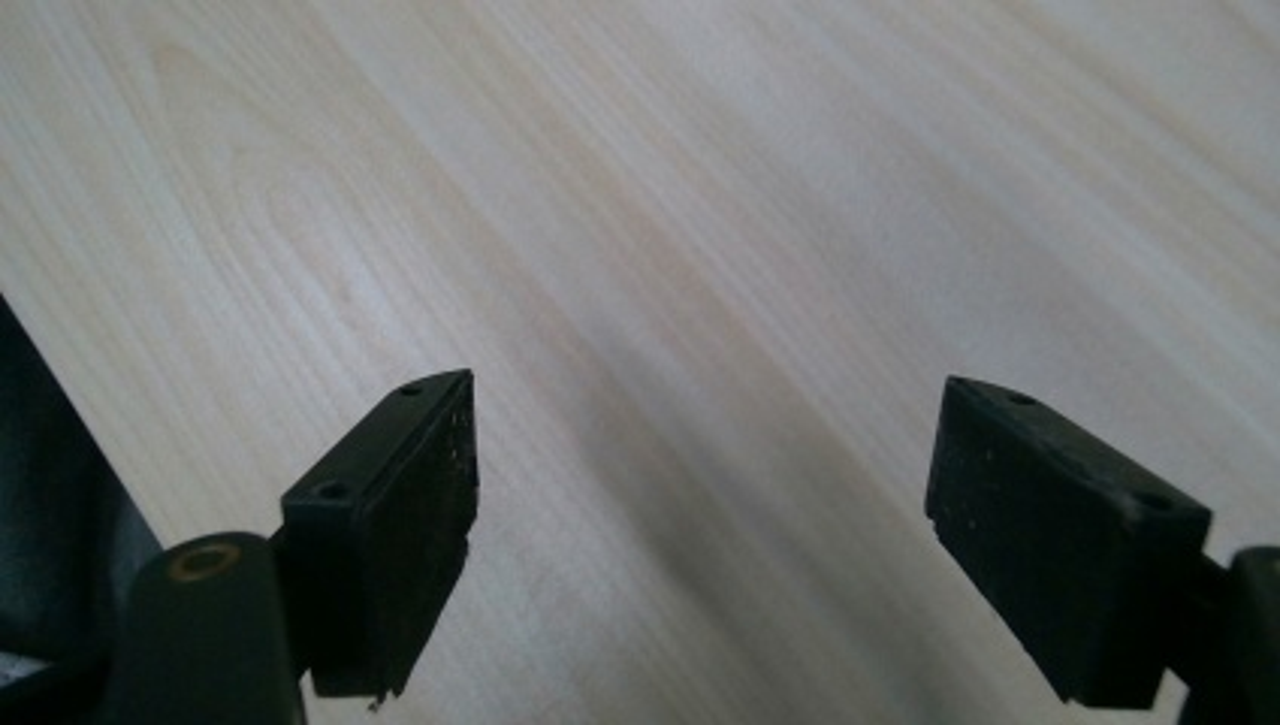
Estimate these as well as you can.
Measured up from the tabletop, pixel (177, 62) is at zero millimetres.
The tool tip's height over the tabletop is twenty-seven millimetres.
